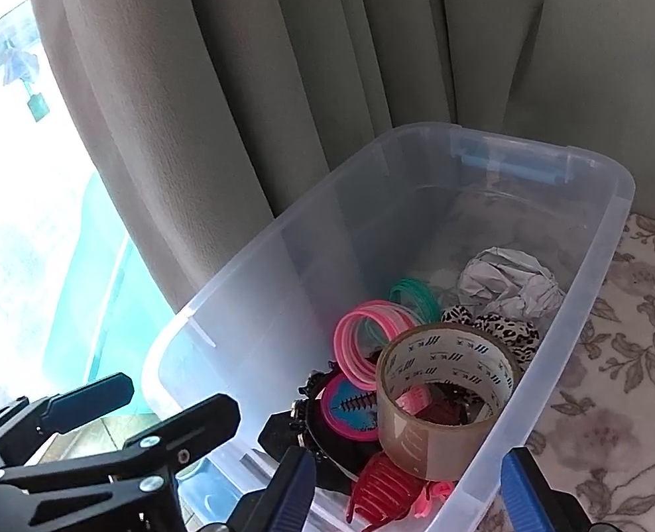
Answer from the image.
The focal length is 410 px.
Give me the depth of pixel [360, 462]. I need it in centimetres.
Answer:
26.2cm
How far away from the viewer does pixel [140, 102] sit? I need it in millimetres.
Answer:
207mm
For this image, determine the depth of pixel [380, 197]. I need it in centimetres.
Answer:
35.1cm
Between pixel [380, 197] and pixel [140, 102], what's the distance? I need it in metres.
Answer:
0.215m
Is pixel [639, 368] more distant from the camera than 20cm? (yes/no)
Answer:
Yes
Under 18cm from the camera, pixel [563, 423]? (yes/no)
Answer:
No
